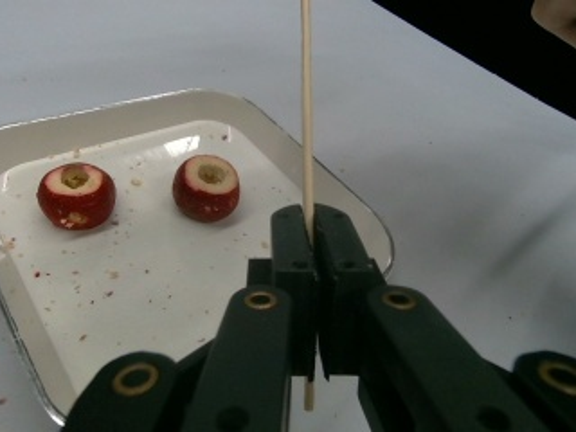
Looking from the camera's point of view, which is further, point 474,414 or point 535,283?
point 535,283

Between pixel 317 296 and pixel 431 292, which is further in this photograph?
pixel 431 292

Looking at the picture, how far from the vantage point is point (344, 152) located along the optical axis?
0.836 feet

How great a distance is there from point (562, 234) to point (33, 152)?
1.000ft

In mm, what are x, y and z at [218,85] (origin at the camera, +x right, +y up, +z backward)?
(-49, 91, -271)

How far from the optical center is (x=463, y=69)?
415 millimetres

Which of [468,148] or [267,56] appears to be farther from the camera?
[267,56]

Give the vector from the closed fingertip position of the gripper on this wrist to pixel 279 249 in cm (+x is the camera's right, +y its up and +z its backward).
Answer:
(-0.5, 0.0, 3.1)

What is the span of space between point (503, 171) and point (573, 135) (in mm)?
132

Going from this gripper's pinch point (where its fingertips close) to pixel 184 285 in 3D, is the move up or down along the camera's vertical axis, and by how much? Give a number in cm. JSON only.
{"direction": "down", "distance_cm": 2.0}

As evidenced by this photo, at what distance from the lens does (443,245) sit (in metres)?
0.218

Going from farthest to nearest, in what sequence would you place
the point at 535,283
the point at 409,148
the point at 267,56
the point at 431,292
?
the point at 267,56, the point at 409,148, the point at 535,283, the point at 431,292

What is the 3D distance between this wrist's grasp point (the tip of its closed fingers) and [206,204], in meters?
0.067

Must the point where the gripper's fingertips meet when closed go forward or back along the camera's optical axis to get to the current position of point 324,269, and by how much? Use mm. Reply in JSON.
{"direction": "back", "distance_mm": 34}

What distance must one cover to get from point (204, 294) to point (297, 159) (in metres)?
0.093

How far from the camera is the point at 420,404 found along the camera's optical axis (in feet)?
0.171

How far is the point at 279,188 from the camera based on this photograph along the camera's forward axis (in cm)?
21.0

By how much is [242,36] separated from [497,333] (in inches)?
11.46

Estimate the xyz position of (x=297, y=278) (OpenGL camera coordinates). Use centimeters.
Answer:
(0.2, -1.2, -7.6)

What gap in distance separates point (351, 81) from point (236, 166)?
16.6 centimetres

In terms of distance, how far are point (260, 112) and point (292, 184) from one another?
0.048 meters

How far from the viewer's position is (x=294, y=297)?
76mm

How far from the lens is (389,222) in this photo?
8.64 inches

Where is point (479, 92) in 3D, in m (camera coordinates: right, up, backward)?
(0.182, 0.117, -0.380)

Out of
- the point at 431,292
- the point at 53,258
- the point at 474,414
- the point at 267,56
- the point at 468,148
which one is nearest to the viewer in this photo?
the point at 474,414

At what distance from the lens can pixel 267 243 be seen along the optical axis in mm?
181

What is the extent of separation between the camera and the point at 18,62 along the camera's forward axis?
230 mm
